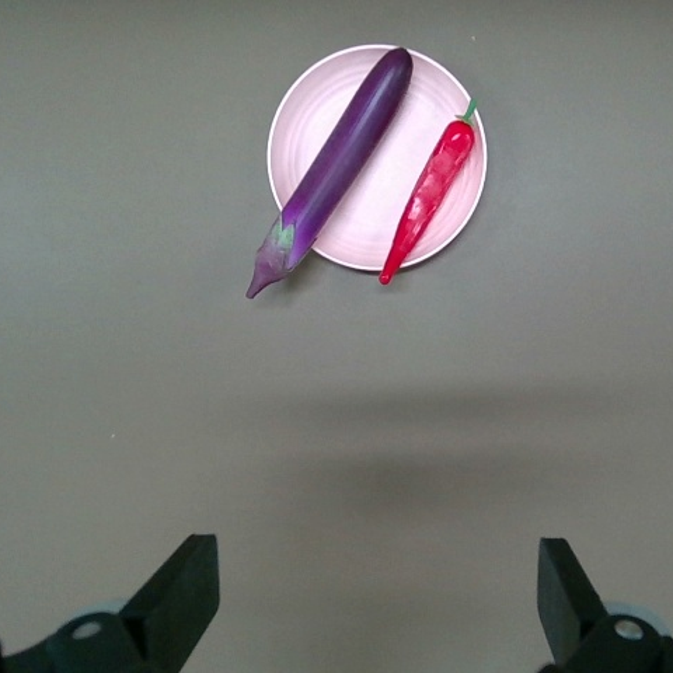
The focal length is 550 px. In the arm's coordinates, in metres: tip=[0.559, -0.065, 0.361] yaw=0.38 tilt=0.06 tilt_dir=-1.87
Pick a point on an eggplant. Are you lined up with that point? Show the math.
Eggplant: pixel (342, 161)
Spot straight below the gripper: (419, 355)
Offset right in the picture ≈ -0.062 m
Offset up in the picture ≈ 0.176 m
Picture right, in the arm's axes = (cos(yaw), sin(yaw)) = (cos(0.38), sin(0.38)) = (0.929, 0.371)
Picture up, in the arm's axes = (-sin(yaw), cos(yaw)) = (-0.371, 0.929)
Move = offset right × picture right + offset up × picture up = -0.062 × (0.929, 0.371) + 0.176 × (-0.371, 0.929) = (-0.123, 0.141) m
New position = tip + move = (0.559, -0.065) + (-0.123, 0.141) = (0.436, 0.076) m
Distance to move = √((-0.123)² + 0.141²) = 0.187 m
Lined up (within 0.02 m)? 0.187 ≥ 0.02, so no
